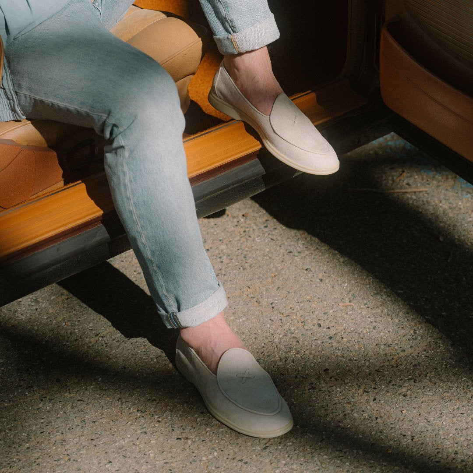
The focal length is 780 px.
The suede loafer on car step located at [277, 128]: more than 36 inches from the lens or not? yes
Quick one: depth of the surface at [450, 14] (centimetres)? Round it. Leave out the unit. 130
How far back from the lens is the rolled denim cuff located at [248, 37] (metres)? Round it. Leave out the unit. 1.38
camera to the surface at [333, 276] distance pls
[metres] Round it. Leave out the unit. 1.54
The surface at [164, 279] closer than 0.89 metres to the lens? no
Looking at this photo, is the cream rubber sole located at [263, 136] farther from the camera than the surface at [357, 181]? no
